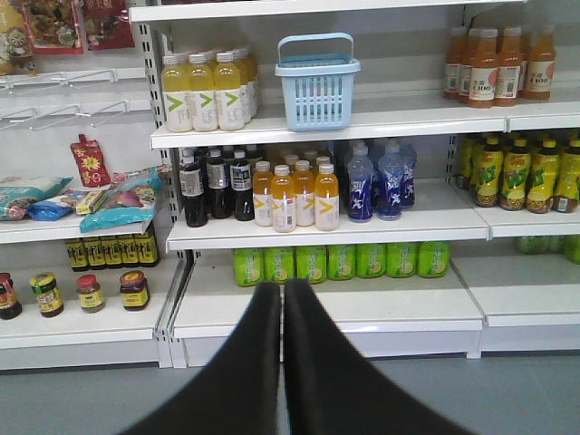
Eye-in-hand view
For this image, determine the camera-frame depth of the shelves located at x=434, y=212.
1.23 m.
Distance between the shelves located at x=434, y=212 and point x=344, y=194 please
0.25 m.
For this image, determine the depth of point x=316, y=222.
1.16 m.
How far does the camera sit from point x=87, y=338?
1.31 m.
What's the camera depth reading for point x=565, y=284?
1.36 m.
